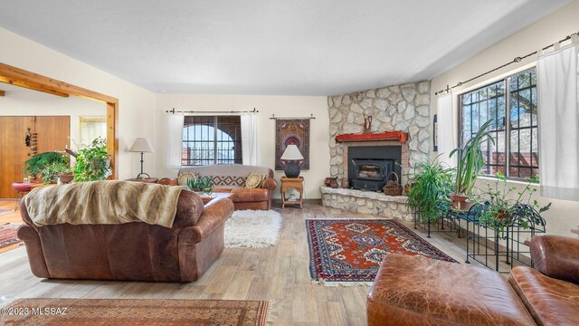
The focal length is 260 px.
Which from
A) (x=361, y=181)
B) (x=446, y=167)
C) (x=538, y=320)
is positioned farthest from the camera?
(x=361, y=181)

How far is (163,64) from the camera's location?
402cm

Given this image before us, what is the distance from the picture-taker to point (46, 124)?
19.7 feet

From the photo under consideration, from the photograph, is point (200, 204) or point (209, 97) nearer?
point (200, 204)

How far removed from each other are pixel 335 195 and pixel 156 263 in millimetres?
3969

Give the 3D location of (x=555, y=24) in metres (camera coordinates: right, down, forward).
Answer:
(2.52, -1.31, 2.47)

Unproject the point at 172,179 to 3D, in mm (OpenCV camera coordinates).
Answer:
(-2410, 344, 5375)

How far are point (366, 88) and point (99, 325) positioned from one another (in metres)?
5.29

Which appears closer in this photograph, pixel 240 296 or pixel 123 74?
pixel 240 296

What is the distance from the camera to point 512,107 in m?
3.12

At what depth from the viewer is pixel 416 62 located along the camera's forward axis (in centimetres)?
386

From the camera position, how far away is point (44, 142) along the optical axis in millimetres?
6031

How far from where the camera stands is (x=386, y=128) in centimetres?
520

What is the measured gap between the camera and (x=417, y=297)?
119 cm

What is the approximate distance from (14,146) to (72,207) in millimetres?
6177

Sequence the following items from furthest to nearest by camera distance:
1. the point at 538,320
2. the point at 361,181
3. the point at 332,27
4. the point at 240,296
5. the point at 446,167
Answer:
the point at 361,181 → the point at 446,167 → the point at 332,27 → the point at 240,296 → the point at 538,320

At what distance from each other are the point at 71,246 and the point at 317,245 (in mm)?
2383

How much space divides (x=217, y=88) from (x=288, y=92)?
1510 mm

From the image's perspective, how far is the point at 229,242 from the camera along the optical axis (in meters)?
3.24

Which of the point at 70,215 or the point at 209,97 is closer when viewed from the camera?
the point at 70,215

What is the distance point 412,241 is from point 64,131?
742 cm

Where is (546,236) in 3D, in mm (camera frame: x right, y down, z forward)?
(1518, 435, 1541)

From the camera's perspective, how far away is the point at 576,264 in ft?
4.56
